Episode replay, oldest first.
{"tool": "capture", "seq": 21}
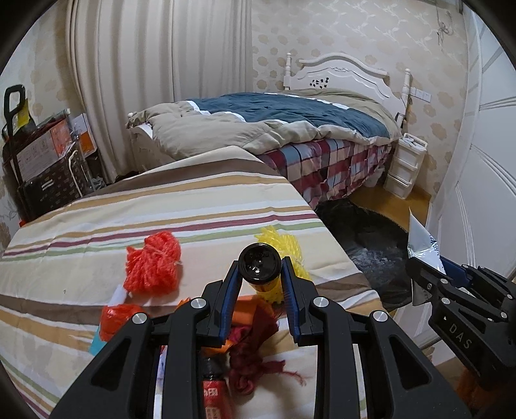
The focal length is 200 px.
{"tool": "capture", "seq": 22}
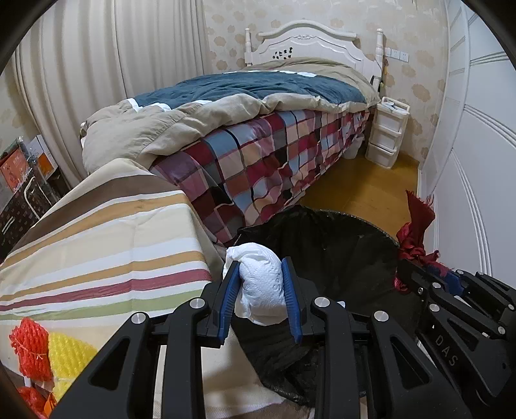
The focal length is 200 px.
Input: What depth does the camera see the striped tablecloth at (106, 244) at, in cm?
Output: Approximately 17.6 cm.
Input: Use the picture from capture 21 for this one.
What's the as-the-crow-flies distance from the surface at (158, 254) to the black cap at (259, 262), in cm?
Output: Approximately 12.8 cm.
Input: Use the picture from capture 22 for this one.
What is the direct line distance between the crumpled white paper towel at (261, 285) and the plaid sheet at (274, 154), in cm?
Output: That's roughly 51.9 cm.
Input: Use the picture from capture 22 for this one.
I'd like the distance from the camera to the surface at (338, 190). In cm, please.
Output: Roughly 122.6 cm.
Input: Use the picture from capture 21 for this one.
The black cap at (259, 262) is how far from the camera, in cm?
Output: It's 10.5 cm away.
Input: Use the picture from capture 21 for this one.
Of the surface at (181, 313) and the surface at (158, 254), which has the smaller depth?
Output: Going with the surface at (181, 313).
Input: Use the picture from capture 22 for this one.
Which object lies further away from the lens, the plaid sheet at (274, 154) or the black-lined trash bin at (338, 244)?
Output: The more distant is the plaid sheet.
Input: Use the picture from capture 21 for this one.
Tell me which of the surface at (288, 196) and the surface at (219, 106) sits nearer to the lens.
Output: The surface at (288, 196), I think.
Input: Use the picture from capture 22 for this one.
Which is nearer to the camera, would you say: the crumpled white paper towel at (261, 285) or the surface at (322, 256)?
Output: I'd say the crumpled white paper towel at (261, 285).
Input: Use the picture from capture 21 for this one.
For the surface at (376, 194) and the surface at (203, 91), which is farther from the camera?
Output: The surface at (203, 91).
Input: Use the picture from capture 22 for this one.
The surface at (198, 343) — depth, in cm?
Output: The camera is 6.0 cm from the surface at (198, 343).
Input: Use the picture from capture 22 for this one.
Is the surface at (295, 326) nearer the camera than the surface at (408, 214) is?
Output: yes
